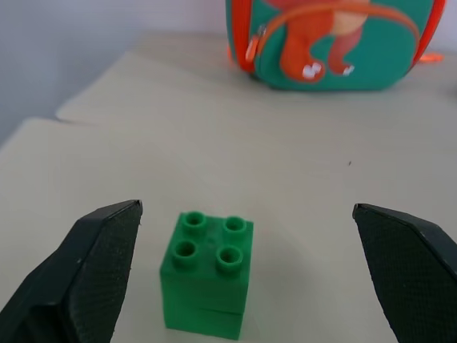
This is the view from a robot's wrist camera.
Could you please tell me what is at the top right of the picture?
It looks like a teal bag or pouch with orange trim and an orange animal design.

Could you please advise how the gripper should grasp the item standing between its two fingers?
Close the fingers gently on two opposite flat sides, keeping clear of the studs on top, and lift it straight up.

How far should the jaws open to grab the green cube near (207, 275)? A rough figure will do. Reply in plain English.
0.03 m, roughly.

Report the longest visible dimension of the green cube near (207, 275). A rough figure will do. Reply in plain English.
I'd put the green cube near (207, 275) at 0.05 m.

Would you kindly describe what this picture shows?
A green studded toy block stands on a pale surface between two dark gripper fingers, with a teal and orange bag or pouch behind it.

